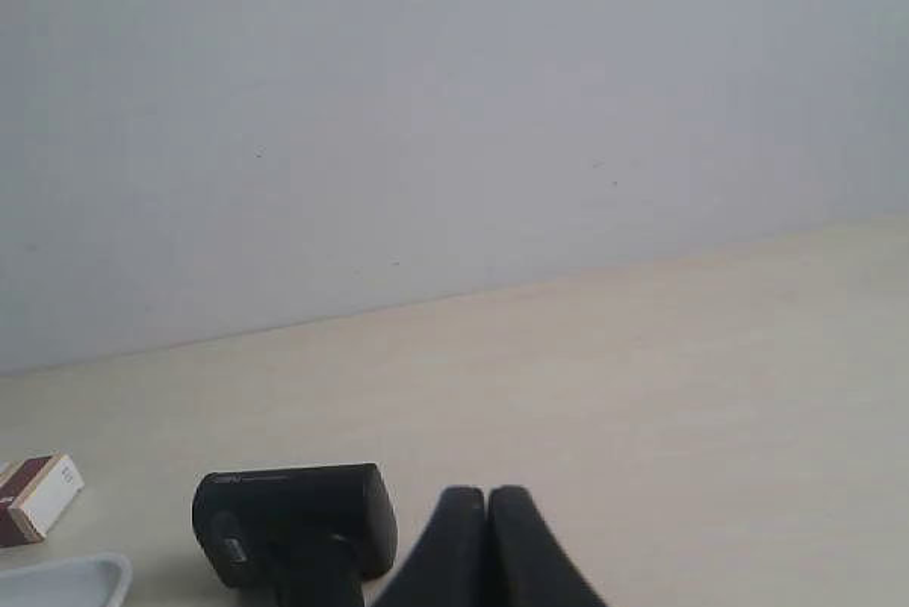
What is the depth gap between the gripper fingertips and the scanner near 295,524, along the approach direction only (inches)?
8.3 in.
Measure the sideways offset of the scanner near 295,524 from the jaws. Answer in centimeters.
9.0 cm to the left.
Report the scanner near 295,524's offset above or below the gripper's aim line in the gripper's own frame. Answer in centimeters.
14.2 cm down.
